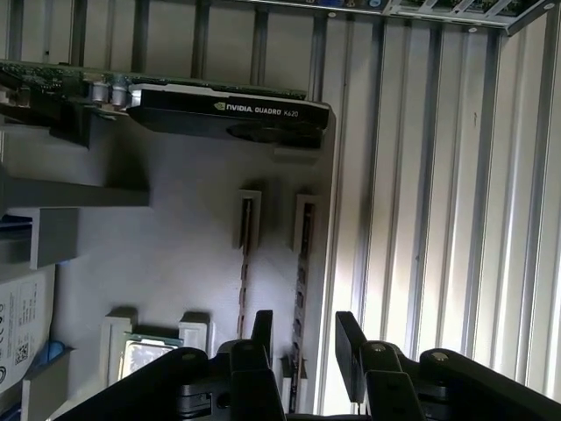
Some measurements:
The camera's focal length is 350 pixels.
Less than 20 cm from the camera: is that where the spot at pixel <445, 408> is? Yes
Would the graphics card seen at <229, 110> be more than 24 cm from the camera in this shot? No
the depth at the spot at pixel <516, 267> (cm)? 23.9 cm
the spot at pixel <319, 291> further from lens than the spot at pixel <343, 345> Yes
What's the camera depth reading for the spot at pixel <486, 248> (cm)? 23.8 cm
Length of the straight line joining the spot at pixel <445, 408> and the graphics card seen at <229, 110> (cm)? 13.4 cm
Estimate the distance between the camera and the spot at pixel <53, 34>. Answer in cm. 22.1 cm
